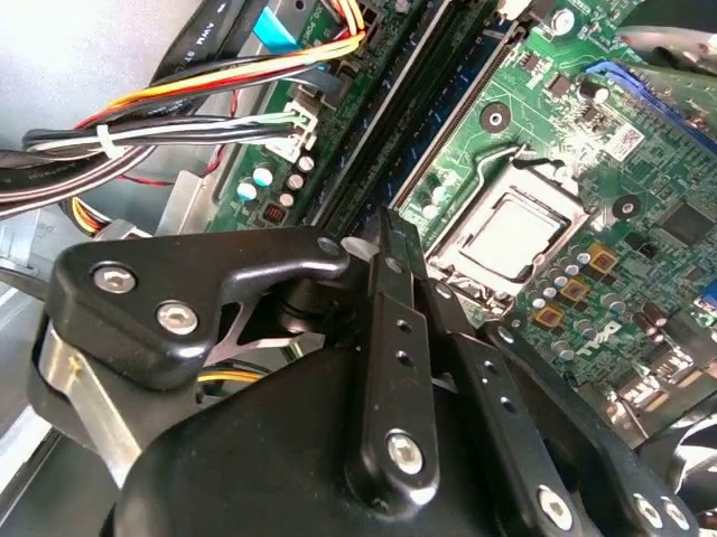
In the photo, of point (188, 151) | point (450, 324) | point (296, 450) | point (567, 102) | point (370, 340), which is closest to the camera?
point (296, 450)

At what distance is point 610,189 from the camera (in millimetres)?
189

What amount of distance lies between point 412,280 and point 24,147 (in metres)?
0.116

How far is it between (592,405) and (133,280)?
0.263m

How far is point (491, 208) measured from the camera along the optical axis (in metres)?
0.189

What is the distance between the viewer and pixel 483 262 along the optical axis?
0.202 m

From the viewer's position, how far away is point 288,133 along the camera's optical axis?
14.9cm

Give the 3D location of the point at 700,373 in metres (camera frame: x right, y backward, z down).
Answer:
(0.179, -0.229, 0.056)

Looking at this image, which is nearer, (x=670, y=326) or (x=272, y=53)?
(x=272, y=53)

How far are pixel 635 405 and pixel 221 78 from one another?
26.5 centimetres

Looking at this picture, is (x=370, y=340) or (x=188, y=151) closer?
(x=370, y=340)

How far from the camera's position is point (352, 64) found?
0.523ft

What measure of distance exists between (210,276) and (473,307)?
15.9 cm

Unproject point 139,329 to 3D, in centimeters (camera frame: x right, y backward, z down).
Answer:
(-3.4, -6.9, 1.0)

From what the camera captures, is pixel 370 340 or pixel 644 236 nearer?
pixel 370 340

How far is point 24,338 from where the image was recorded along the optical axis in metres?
0.139

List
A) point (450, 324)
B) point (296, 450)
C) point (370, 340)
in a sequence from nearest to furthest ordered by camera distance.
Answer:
point (296, 450) < point (370, 340) < point (450, 324)

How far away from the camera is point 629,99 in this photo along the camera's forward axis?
0.556 ft

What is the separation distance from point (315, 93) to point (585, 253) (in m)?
0.137

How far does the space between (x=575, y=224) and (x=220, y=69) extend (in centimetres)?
15.5

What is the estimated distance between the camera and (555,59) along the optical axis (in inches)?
6.40

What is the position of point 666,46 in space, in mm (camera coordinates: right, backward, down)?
(85, -121, -60)

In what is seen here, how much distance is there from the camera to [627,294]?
217 mm
